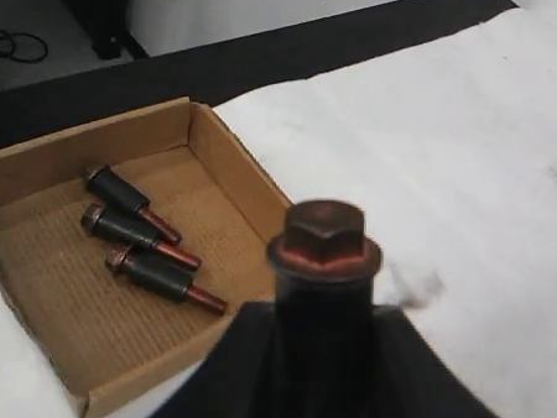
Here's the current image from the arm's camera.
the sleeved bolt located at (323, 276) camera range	98 mm
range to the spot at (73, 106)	387 mm
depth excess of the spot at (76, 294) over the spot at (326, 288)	221 mm
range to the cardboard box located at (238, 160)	377 mm
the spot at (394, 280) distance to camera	382 mm
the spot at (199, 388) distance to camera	85 mm
